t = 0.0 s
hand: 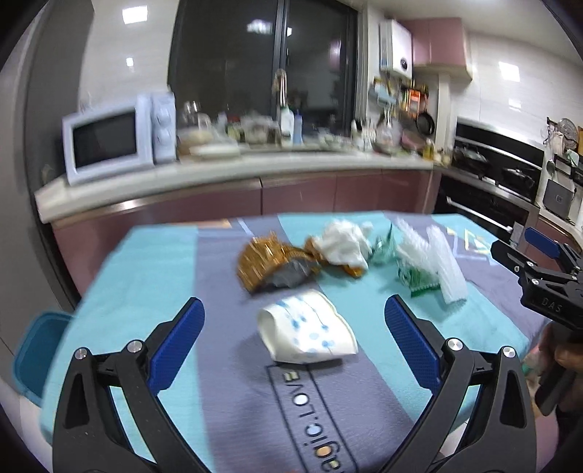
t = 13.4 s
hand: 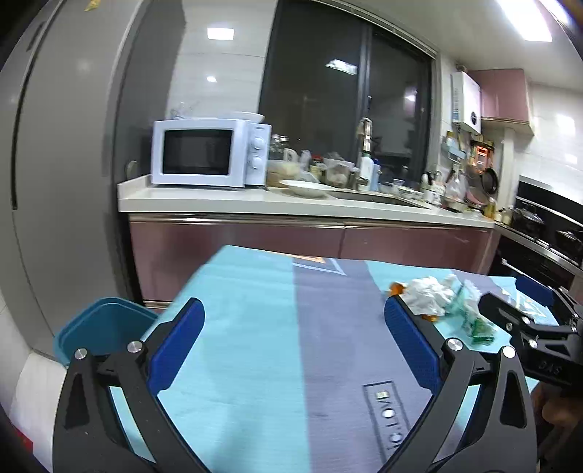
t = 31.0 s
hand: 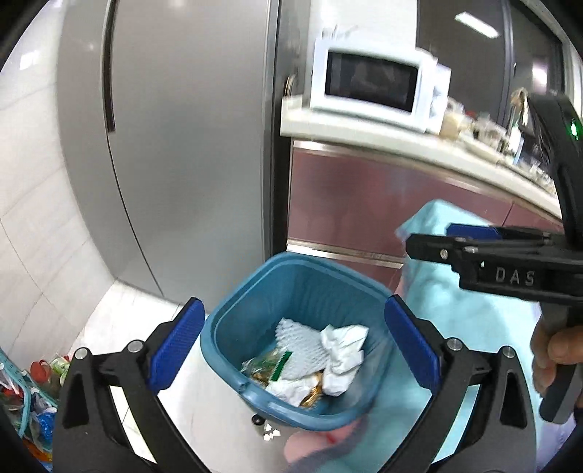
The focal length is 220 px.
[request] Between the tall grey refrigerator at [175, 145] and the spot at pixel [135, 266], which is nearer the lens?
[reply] the tall grey refrigerator at [175, 145]
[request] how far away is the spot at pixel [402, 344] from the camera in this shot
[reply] 8.7 cm
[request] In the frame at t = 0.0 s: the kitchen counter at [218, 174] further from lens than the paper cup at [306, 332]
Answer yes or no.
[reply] yes
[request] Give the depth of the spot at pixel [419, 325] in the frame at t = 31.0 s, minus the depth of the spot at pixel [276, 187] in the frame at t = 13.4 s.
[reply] -87.1 cm
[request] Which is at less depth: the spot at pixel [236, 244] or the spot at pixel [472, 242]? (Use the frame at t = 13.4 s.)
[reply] the spot at pixel [236, 244]
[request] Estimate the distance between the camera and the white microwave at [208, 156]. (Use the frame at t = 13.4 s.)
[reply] 74.2 cm
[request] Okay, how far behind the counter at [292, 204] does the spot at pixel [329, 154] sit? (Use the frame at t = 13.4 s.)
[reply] 61.0 cm
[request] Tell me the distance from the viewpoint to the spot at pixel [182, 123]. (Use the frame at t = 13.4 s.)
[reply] 67.8 cm
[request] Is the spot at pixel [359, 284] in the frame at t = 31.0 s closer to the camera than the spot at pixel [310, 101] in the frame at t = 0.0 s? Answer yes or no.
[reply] yes
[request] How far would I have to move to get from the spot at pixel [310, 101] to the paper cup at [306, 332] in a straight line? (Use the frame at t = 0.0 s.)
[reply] 170.7 cm
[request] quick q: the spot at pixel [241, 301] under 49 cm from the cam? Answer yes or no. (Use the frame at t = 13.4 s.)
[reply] yes
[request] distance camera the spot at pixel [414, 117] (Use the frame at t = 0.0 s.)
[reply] 175.1 cm
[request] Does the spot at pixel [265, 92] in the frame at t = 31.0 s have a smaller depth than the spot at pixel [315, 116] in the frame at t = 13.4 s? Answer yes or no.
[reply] yes
